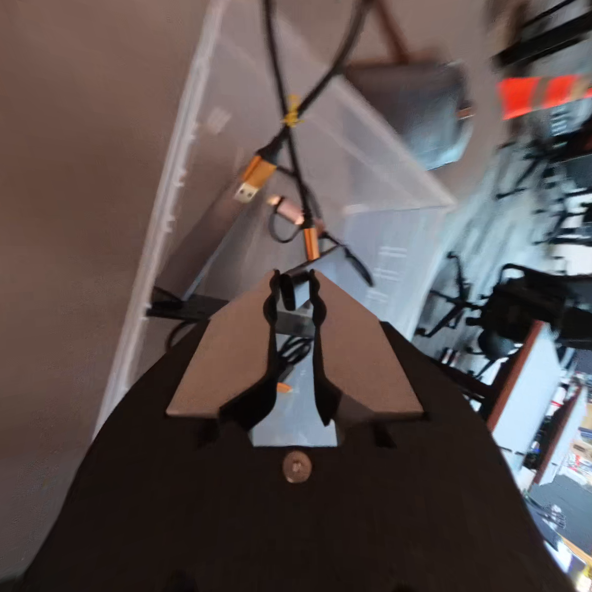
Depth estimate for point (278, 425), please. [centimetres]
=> 30.4 cm
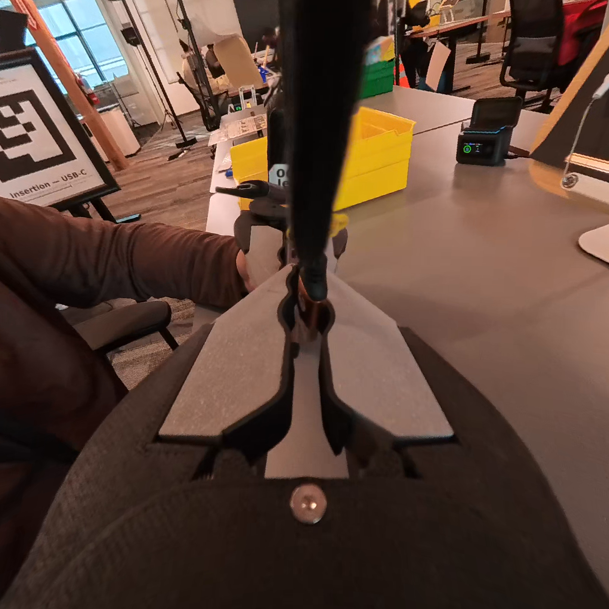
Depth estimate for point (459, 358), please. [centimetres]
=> 26.4 cm
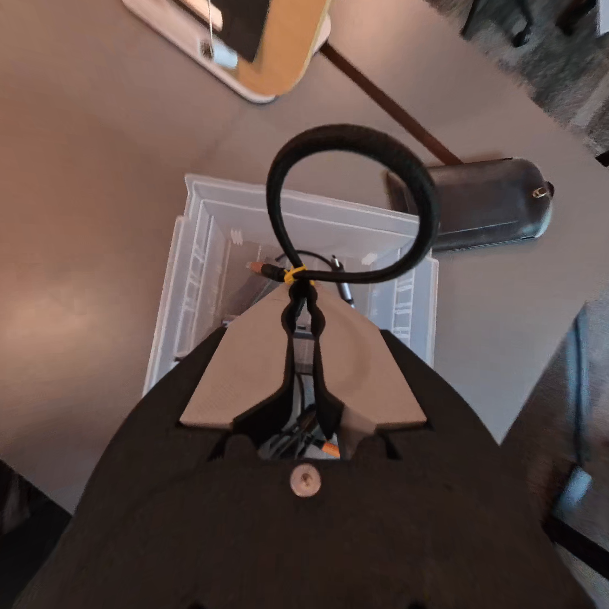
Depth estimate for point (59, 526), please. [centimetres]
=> 31.3 cm
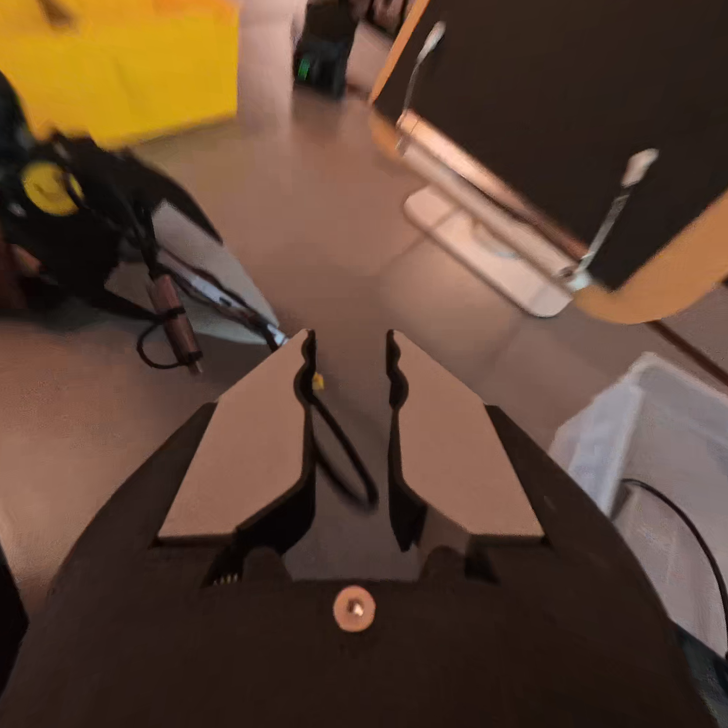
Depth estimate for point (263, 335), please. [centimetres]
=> 24.6 cm
